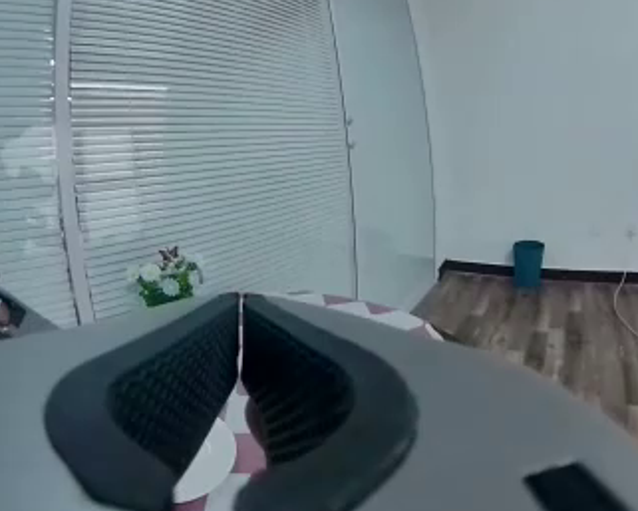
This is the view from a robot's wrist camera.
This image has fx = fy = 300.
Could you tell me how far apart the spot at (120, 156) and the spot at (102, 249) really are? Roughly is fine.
23cm.

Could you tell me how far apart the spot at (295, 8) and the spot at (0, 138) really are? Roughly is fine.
111cm.

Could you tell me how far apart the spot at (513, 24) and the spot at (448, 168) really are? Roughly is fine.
117cm.

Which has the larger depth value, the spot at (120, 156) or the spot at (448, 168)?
The spot at (448, 168).

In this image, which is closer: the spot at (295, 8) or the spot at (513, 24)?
The spot at (295, 8).

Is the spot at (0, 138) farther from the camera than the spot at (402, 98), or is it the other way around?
The spot at (402, 98).

